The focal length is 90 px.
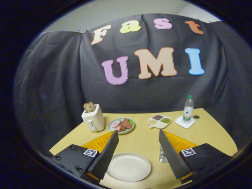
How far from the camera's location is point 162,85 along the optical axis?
2.252 ft

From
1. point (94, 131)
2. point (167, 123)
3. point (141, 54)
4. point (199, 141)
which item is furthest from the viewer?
point (141, 54)

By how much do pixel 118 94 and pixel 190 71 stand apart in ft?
2.36

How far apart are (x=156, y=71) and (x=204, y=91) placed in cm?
50.2

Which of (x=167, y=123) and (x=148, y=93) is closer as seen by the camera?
(x=167, y=123)

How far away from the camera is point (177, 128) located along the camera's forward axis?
17.27 inches

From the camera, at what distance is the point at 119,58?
736 millimetres

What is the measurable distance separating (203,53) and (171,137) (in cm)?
87.4

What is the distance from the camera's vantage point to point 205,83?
50.7 centimetres

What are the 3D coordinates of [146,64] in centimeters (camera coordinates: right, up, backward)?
(16.7, 29.4, -68.0)

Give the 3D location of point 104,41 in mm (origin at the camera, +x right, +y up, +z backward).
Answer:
(-262, 653, -739)

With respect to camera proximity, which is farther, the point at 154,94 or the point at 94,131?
the point at 154,94

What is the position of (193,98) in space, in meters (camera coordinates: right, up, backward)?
(0.595, -0.039, -0.599)

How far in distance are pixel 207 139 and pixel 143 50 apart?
884 mm

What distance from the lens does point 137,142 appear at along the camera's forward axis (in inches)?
16.50

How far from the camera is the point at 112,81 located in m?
0.83

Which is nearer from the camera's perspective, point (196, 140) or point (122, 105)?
point (196, 140)

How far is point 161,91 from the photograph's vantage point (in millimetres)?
706

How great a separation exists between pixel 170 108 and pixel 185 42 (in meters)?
0.76

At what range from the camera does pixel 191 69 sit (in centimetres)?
54.7

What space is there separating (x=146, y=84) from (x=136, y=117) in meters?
0.34

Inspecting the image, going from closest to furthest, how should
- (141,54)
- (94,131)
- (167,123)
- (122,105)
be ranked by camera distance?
(167,123)
(94,131)
(141,54)
(122,105)

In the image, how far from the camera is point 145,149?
0.35 metres
